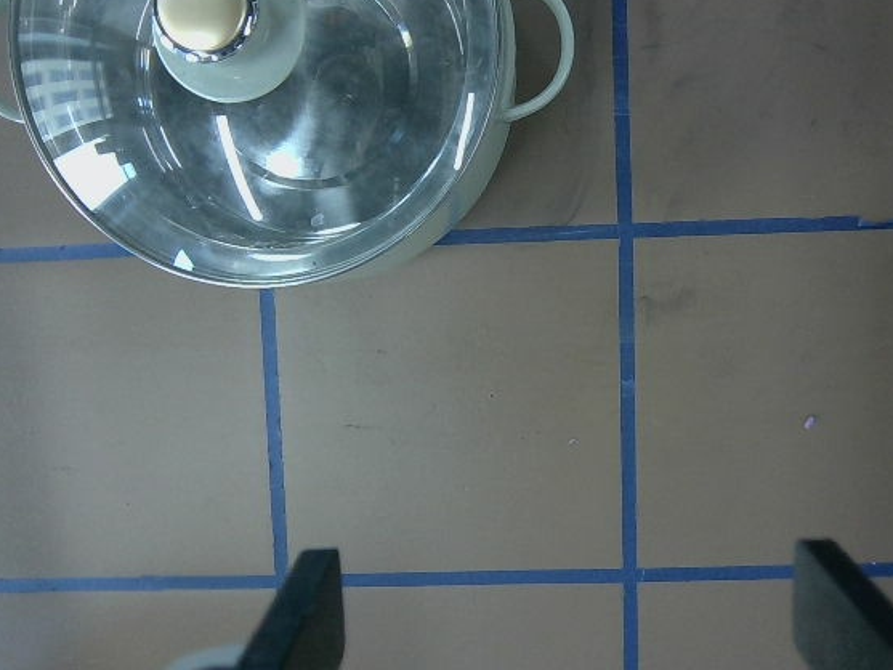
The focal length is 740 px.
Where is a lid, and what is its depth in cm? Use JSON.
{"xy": [255, 77], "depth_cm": 31.6}
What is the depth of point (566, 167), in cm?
48.7
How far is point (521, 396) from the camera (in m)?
0.503
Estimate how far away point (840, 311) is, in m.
0.490
